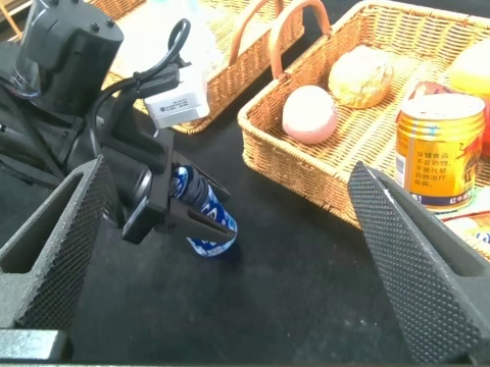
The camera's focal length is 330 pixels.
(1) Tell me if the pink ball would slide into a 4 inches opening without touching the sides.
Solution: yes
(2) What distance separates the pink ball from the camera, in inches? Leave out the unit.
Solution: 15.1
